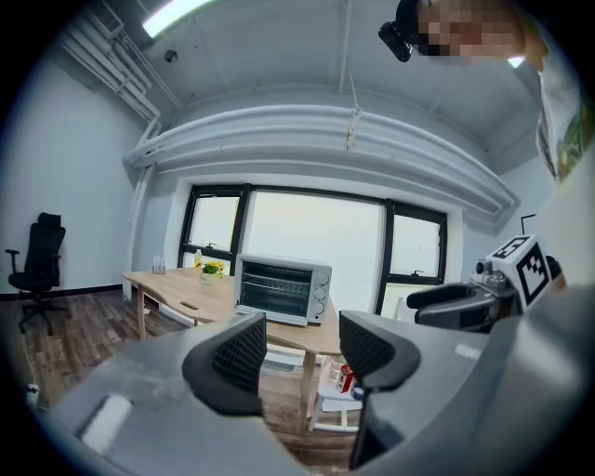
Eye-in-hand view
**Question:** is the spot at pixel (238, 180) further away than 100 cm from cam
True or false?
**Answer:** true

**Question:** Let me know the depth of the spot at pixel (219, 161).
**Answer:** 137.2 cm

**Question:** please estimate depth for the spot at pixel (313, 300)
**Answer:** 54.9 cm

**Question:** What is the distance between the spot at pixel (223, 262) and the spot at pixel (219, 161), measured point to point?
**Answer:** 120.6 cm

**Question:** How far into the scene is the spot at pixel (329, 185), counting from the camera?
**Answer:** 140.0 cm

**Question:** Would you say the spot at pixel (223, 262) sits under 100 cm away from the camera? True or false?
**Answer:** false

